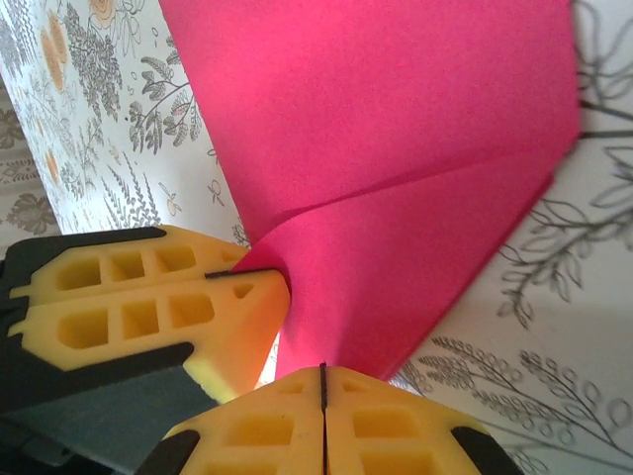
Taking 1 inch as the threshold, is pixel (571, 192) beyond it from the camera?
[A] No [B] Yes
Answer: B
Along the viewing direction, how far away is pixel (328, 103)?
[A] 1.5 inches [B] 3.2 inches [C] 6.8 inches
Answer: B
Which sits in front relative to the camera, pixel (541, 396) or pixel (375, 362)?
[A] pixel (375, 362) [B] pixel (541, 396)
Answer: B
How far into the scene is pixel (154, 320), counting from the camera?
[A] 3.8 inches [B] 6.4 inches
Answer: A
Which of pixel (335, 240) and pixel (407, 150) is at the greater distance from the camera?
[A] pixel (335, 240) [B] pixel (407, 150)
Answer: A
